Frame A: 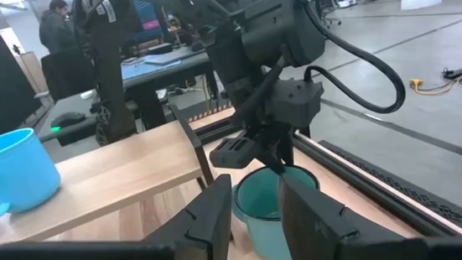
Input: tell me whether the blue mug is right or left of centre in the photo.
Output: left
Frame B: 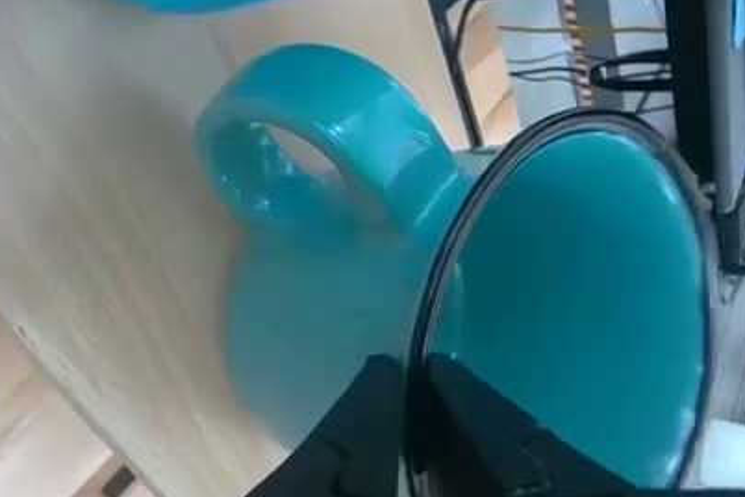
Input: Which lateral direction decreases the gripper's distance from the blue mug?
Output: right
